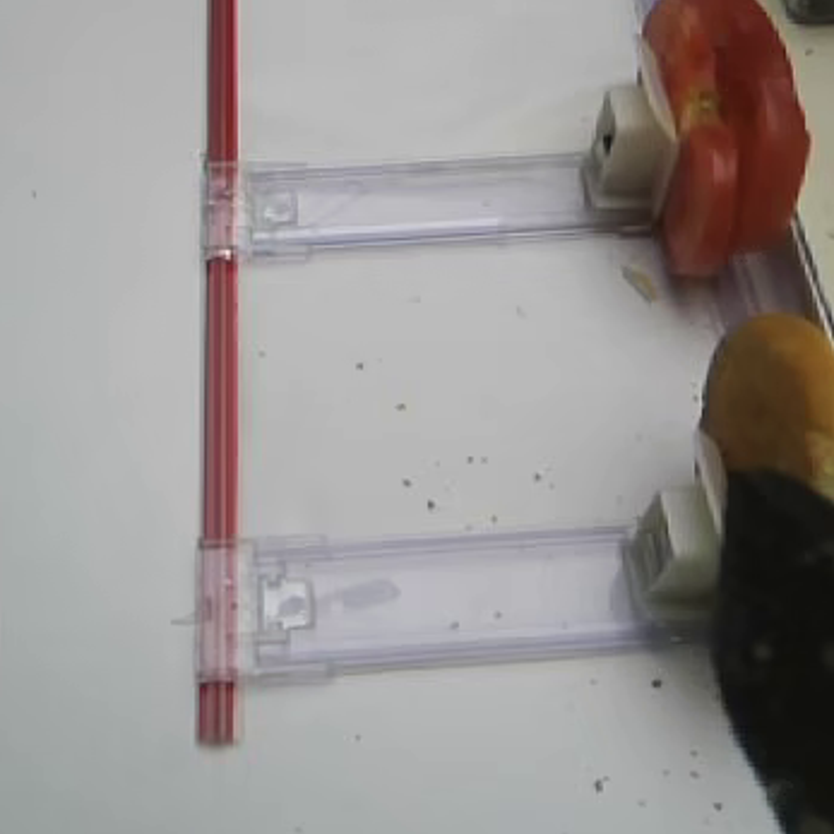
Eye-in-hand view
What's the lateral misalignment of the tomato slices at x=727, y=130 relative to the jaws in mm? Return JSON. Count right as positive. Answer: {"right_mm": 111}
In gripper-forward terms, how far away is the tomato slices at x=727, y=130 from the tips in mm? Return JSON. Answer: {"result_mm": 229}
